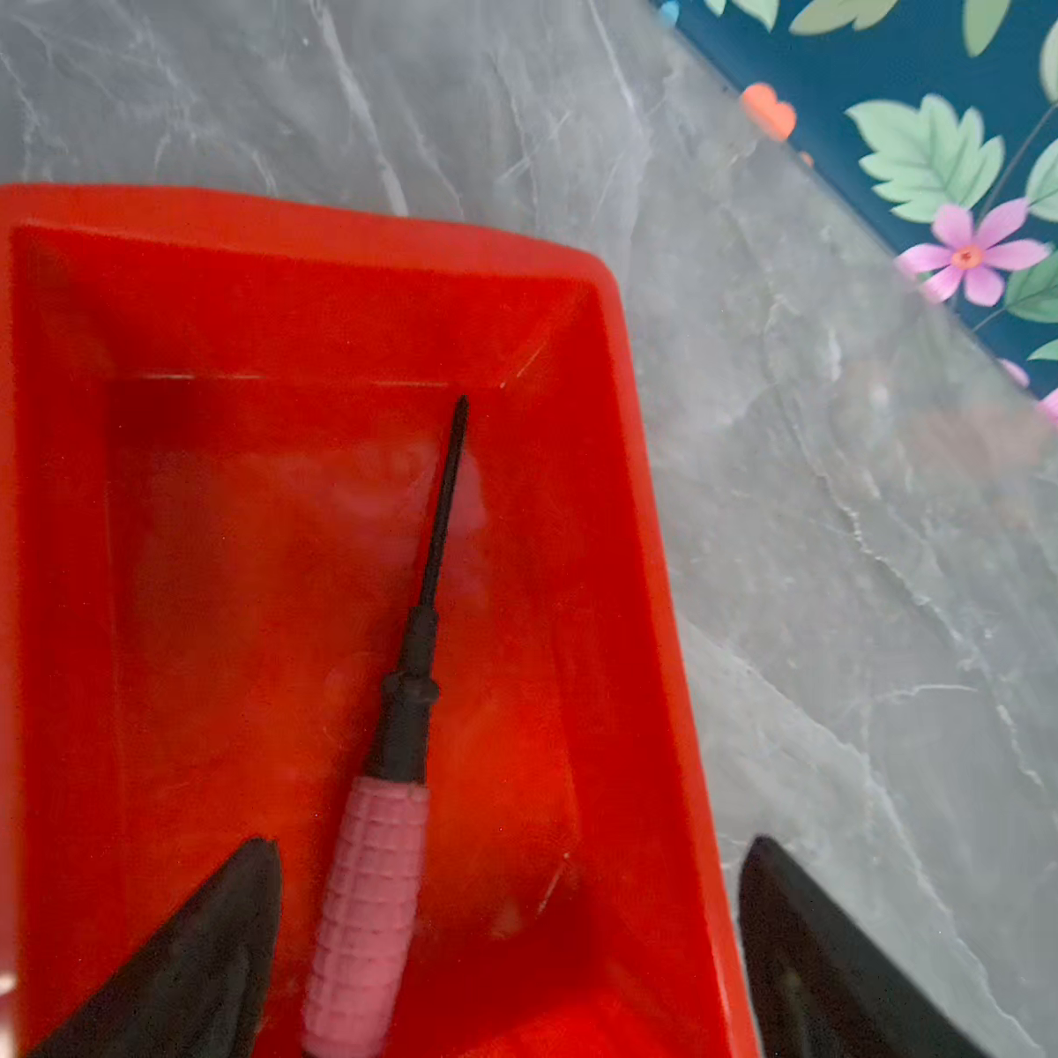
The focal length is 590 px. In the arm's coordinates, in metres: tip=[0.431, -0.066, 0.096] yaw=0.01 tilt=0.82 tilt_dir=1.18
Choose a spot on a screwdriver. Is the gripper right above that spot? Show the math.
Screwdriver: at (404, 724)
Where the gripper would land: (420, 820)
Offset right in the image ≈ -0.005 m
Offset up in the image ≈ 0.021 m
Image right, in the arm's axes = (cos(yaw), sin(yaw)) = (cos(0.01), sin(0.01)) = (1.000, 0.010)
Image up, in the arm's axes = (-sin(yaw), cos(yaw)) = (-0.010, 1.000)
Move = offset right * image right + offset up * image up = -0.005 * (1.000, 0.010) + 0.021 * (-0.010, 1.000) = (-0.005, 0.021) m
New position = tip + move = (0.431, -0.066) + (-0.005, 0.021) = (0.426, -0.045) m
Distance to move = sqrt((-0.005)^2 + 0.021^2) = 0.022 m
Lined up (within 0.02 m)? 0.022 >= 0.02, so no
